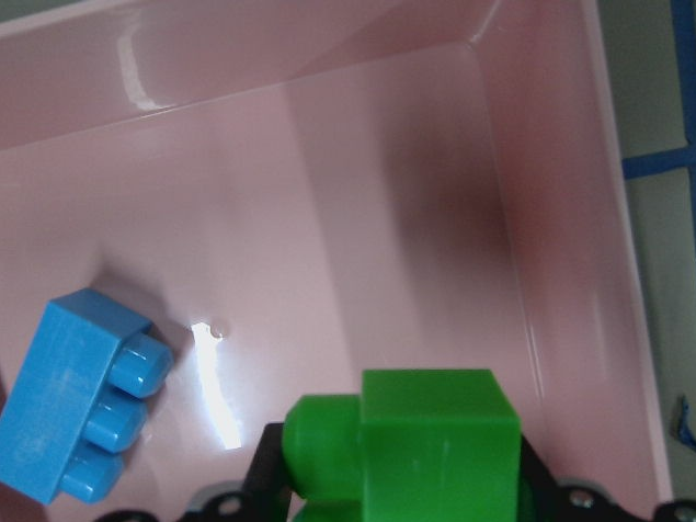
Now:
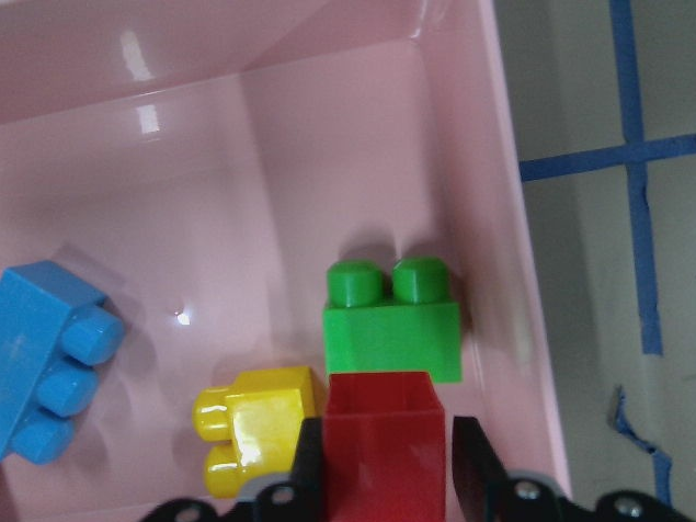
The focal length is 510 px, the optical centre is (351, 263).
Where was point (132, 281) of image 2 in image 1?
[176, 306]
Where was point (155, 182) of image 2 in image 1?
[197, 202]
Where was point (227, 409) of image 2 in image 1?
hidden
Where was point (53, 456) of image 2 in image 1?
[104, 493]
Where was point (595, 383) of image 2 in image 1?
[659, 391]
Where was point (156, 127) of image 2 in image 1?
[197, 145]
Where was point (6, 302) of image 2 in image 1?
[50, 336]
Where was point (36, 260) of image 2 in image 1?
[74, 288]
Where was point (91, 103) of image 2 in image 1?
[126, 121]
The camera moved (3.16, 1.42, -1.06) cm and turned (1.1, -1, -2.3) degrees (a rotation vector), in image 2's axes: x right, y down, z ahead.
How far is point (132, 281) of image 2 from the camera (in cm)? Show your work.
Match in image 1: (176, 306)
Lens distortion: small
Corrected for the turn = (176, 306) rotated by (-1.1, 1, 2.3) degrees = (184, 309)
Disparity in x = 184 - 132 = 52 px
Pixels from centre = 184 - 351 = -167 px
Depth = (focal length * move right - pixels from centre * move ahead) / disparity = (510 * 3.16 - (-167) * (-1.06)) / 52 = (1611.6 - 177.02) / 52 = 1434.58 / 52 = 27.6 cm
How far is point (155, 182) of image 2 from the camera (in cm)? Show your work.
Match in image 1: (197, 202)
Lens distortion: small
Corrected for the turn = (197, 202) rotated by (-1.1, 1, 2.3) degrees = (209, 206)
Disparity in x = 209 - 155 = 54 px
Pixels from centre = 209 - 351 = -142 px
Depth = (focal length * move right - pixels from centre * move ahead) / disparity = (510 * 3.16 - (-142) * (-1.06)) / 54 = (1611.6 - 150.52) / 54 = 1461.08 / 54 = 27.1 cm
